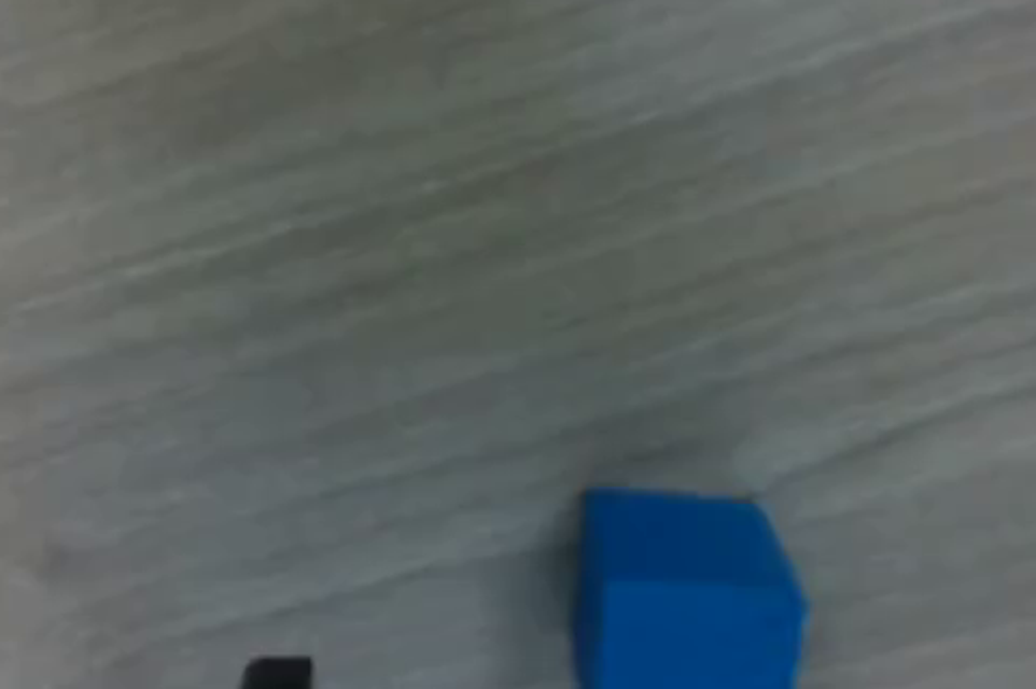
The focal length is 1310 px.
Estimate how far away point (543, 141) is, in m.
0.178
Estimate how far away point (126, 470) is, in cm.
19.1
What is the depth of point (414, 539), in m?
0.193
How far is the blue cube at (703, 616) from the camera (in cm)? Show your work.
Physical size: about 3.1 cm
Opposite edges: (576, 616), (804, 616)
Apparent size = 804 - 576 = 228 px
Depth = focal length * physical size / apparent size = 1310 * 3.1 / 228 = 17.8 cm
